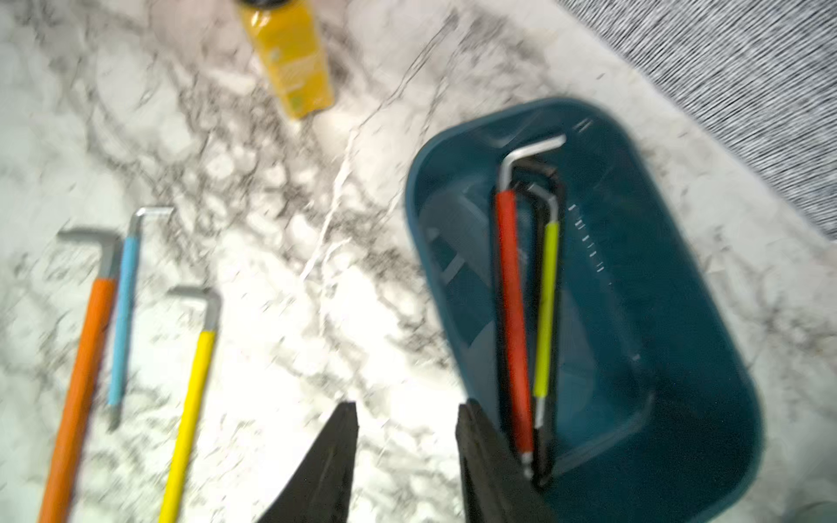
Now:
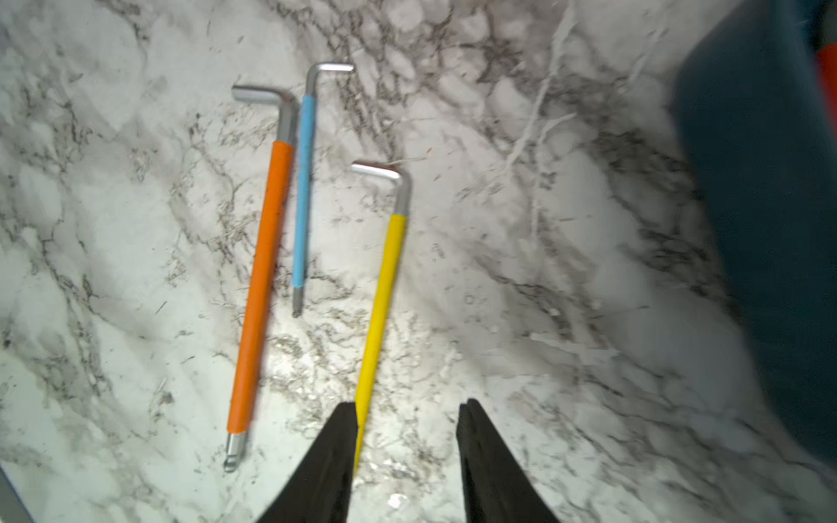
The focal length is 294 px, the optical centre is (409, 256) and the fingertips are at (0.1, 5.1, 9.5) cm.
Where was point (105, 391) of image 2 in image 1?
out of view
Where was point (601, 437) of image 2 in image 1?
[375, 493]
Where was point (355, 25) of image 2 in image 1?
[177, 175]
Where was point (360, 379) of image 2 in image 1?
[170, 479]
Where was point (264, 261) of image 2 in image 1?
[81, 383]
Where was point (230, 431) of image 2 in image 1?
out of view
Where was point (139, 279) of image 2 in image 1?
out of view
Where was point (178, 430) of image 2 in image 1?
out of view
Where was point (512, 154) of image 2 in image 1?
[304, 272]
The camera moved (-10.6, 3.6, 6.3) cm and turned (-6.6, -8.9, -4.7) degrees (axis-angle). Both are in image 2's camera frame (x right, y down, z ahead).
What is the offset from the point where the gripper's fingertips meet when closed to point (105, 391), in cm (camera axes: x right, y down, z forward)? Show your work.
In image 1: out of view, so can't triangulate
Depth by eye ≈ 17.9 cm
Right of the camera ≈ -18.6 cm
Down from the camera ≈ 7.7 cm
From the fingertips = (right, down, depth) − fingertips = (-18.6, 7.7, 17.9) − (0.1, 5.1, 9.5) = (-18.7, 2.6, 8.4) cm
Would the fingertips close on that exact spot? no
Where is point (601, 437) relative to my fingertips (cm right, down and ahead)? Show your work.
In image 1: (375, 493)
Lens distortion: small
With the camera's turn undone = (375, 493) rotated by (6.6, 8.9, 4.7) degrees = (405, 438)
Disparity in x = 405 − 601 = -196 px
Pixels from centre = 405 − 409 = -4 px
Depth = (focal length × move right − pixels from centre × move ahead) / disparity = (294 × (-10.6) − (-4) × 6.3) / (-196) = (-3116.4 − (-25.2)) / (-196) = -3091.2 / (-196) = 15.8 cm
Right of the camera ≈ 10.4 cm
Down from the camera ≈ 9.1 cm
From the fingertips = (right, down, depth) − fingertips = (10.4, 9.1, 15.8) − (0.1, 5.1, 9.5) = (10.3, 4.0, 6.3) cm
Would the fingertips close on that exact spot? no
